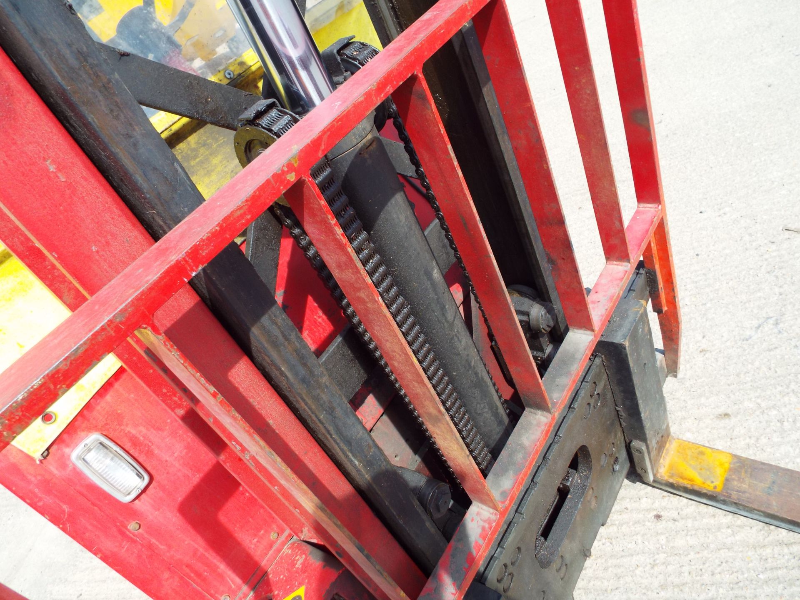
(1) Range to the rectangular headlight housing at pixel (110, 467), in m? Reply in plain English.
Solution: The depth of the rectangular headlight housing at pixel (110, 467) is 1.427 meters.
